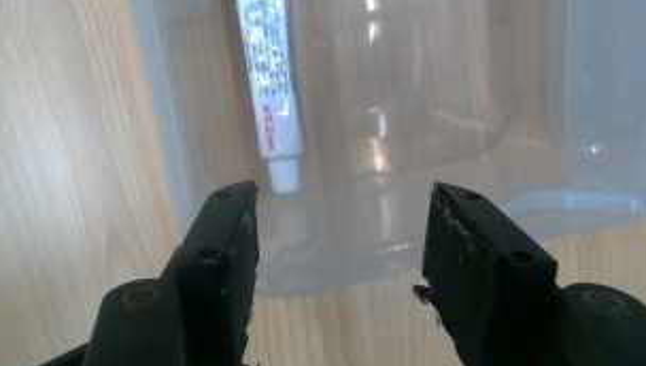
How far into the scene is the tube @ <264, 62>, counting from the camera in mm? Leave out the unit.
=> 227
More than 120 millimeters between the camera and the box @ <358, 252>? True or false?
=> True
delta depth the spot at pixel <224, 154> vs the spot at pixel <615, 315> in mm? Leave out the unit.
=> 167
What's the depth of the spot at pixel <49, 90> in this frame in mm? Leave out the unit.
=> 206
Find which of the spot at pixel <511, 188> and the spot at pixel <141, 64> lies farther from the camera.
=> spot at pixel <511, 188>
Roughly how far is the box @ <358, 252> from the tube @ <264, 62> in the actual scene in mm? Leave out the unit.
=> 117
